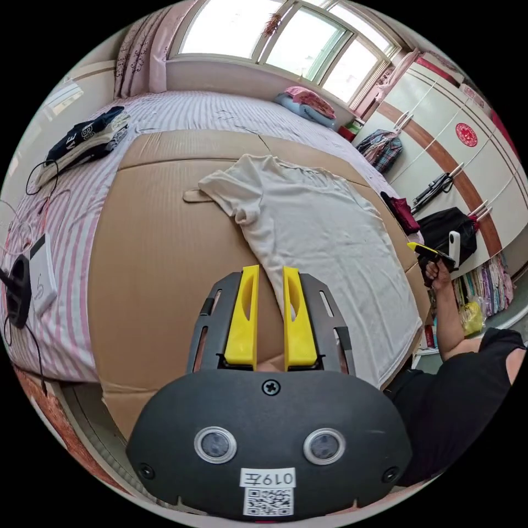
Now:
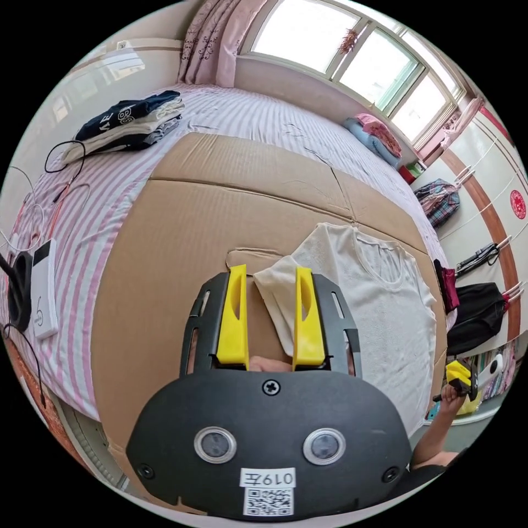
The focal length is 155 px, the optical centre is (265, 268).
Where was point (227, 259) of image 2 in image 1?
[183, 196]
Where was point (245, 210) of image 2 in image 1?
[191, 170]
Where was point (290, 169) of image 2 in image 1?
[222, 141]
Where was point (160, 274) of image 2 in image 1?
[138, 215]
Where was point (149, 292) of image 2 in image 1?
[132, 227]
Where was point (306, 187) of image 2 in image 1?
[236, 150]
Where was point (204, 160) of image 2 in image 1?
[155, 149]
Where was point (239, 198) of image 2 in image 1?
[186, 164]
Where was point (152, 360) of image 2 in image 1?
[137, 270]
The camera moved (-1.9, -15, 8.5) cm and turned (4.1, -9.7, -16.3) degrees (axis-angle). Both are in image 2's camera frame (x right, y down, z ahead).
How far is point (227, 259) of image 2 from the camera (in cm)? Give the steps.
Same point in image 1: (183, 196)
Lens distortion: too large to triangulate
Estimated depth ≈ 22.5 cm
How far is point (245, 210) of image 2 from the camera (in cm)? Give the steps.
Same point in image 1: (191, 170)
Lens distortion: too large to triangulate
Estimated depth ≈ 27.2 cm
